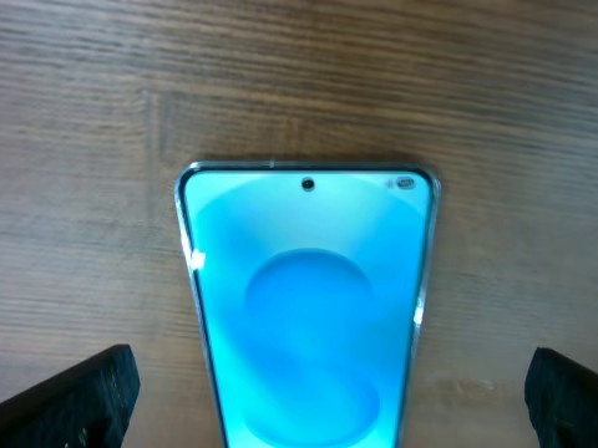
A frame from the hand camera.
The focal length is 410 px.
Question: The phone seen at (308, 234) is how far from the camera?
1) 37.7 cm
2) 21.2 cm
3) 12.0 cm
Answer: 3) 12.0 cm

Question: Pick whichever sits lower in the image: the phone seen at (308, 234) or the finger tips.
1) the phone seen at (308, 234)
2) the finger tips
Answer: 2) the finger tips

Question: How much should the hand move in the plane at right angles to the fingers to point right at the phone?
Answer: Left 0.8 cm and up 1.7 cm

